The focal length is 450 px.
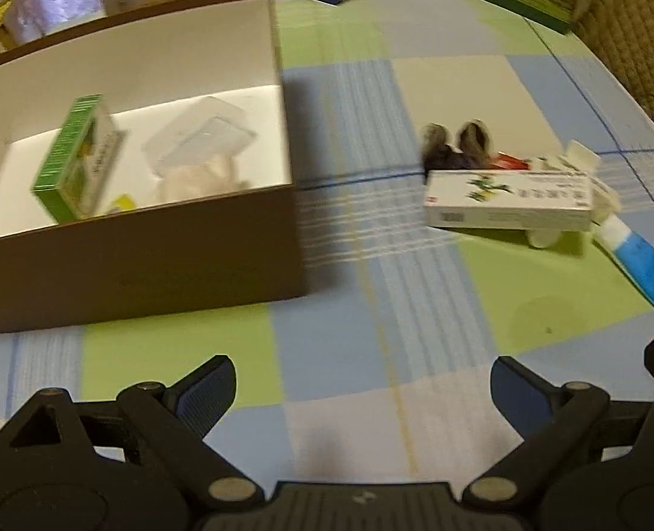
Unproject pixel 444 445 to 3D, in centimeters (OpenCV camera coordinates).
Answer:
(7.0, 11.2, 25.3)

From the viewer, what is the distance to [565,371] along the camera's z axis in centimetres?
27.2

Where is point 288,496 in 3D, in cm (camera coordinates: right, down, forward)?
(-0.6, 3.4, 6.0)

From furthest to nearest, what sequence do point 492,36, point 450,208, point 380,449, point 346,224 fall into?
point 492,36 → point 346,224 → point 450,208 → point 380,449

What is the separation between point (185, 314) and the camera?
12.17 inches

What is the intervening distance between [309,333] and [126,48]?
1.038 feet

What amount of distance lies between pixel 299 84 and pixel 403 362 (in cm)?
30.7

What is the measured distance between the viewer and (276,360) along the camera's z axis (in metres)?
0.290

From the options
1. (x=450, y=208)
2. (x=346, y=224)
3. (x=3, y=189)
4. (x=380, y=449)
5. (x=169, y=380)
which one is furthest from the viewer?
(x=3, y=189)

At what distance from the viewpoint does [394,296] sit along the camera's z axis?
31.2cm

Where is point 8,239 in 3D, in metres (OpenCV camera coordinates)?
(-0.182, -0.013, 0.205)

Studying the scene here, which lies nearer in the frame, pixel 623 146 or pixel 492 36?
pixel 623 146

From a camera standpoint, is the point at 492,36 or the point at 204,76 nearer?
the point at 204,76

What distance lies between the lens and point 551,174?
0.295 metres

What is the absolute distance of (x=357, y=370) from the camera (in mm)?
284

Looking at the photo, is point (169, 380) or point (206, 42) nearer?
point (169, 380)

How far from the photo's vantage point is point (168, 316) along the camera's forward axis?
0.309m

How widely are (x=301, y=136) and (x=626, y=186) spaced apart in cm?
32.0

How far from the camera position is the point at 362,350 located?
0.291 metres

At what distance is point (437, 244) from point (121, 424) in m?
0.285

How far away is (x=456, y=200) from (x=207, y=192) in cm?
17.9

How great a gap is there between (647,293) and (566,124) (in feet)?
0.684

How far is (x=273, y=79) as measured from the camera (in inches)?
16.79
